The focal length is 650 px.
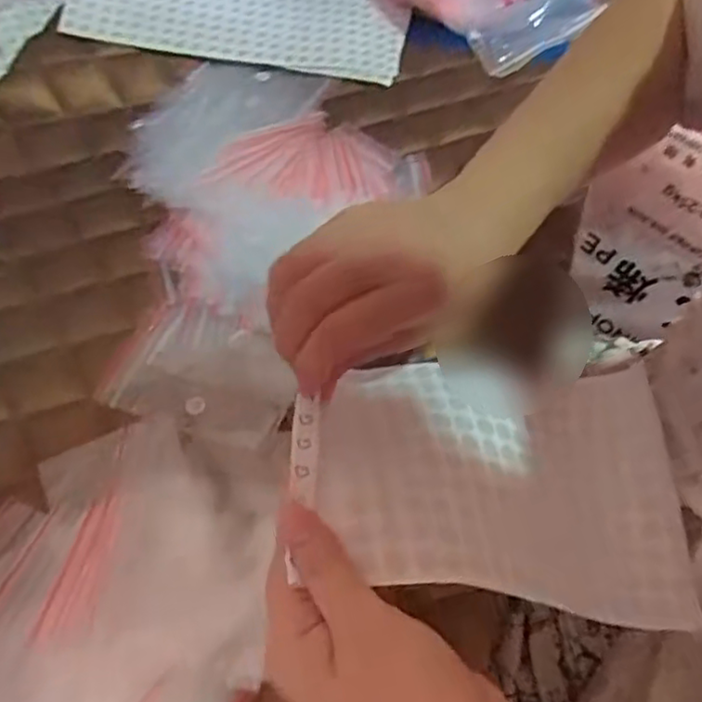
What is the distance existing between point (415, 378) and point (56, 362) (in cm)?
20.3

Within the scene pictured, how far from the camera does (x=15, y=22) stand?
512 millimetres

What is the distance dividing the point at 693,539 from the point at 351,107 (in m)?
0.360

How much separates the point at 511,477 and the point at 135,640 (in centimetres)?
18.1

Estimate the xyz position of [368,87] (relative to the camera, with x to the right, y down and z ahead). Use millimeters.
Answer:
(13, -198, 497)

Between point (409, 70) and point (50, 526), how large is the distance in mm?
408

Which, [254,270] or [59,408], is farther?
[254,270]

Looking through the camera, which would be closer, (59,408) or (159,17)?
(59,408)

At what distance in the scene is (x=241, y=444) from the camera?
334 mm

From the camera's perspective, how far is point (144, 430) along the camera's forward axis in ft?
1.094

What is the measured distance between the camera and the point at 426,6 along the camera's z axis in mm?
546

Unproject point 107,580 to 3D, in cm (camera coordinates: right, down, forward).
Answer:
(-11.0, 10.4, 28.8)

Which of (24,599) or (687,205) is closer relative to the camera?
(24,599)

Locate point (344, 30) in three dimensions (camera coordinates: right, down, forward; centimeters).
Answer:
(-0.5, -25.5, 52.5)

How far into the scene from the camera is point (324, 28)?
52.4cm

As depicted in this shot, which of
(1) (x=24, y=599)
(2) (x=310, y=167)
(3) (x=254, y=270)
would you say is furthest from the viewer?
(2) (x=310, y=167)

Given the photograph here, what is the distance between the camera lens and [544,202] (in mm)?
316

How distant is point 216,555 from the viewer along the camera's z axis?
0.294 metres

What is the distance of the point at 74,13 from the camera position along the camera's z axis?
0.480 metres

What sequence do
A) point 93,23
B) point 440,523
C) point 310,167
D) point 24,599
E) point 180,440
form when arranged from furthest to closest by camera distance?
point 93,23 > point 310,167 > point 180,440 > point 24,599 > point 440,523

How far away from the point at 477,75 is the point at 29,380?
38.2cm

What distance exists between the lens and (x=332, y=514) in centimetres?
24.5

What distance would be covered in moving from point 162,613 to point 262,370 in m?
0.135
